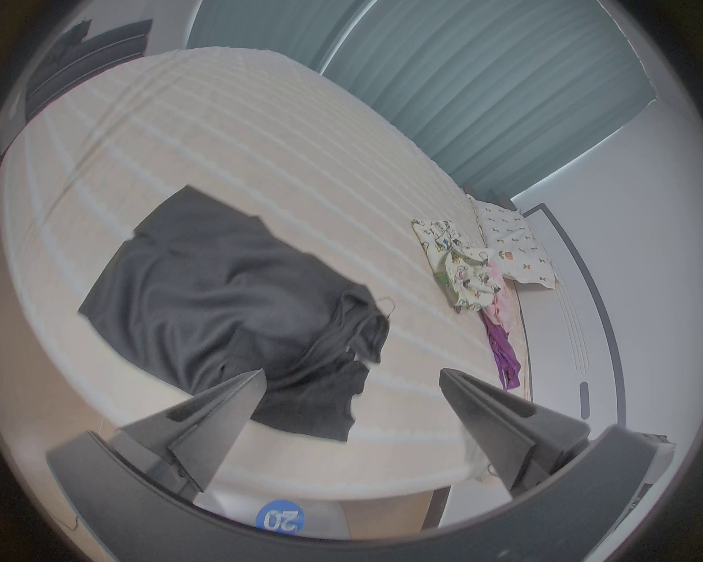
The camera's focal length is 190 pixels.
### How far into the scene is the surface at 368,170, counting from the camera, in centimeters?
44.8 centimeters

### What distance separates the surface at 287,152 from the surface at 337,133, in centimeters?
23.9 centimeters

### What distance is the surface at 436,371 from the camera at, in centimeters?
30.5 centimeters

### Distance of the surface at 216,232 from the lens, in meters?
0.175 meters

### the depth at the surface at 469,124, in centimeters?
96.0 centimeters

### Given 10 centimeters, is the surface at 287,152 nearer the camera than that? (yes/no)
no

